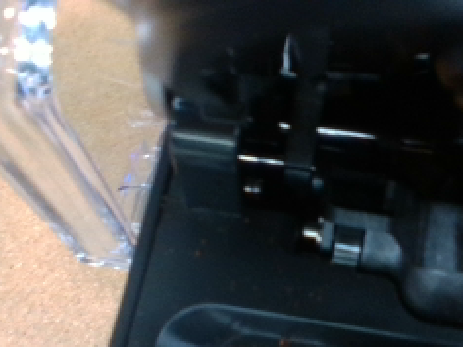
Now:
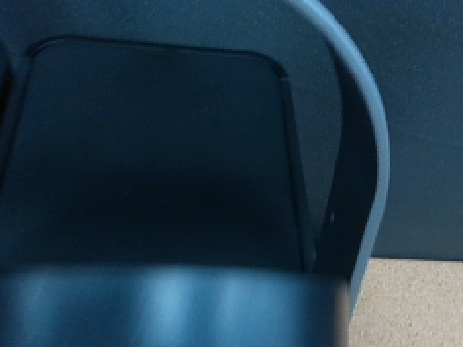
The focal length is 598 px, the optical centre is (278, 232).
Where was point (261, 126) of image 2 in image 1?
out of view
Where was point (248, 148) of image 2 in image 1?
out of view
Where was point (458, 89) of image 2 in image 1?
out of view
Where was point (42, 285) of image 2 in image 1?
moved
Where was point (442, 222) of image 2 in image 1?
out of view
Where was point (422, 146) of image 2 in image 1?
out of view
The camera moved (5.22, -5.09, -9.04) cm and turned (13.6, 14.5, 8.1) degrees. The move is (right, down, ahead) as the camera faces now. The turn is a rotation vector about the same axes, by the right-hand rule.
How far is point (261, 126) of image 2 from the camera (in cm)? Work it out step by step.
Same point in image 1: out of view, so can't triangulate
Depth ≈ 26.0 cm
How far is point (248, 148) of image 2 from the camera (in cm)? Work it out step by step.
Same point in image 1: out of view, so can't triangulate
Depth ≈ 25.1 cm
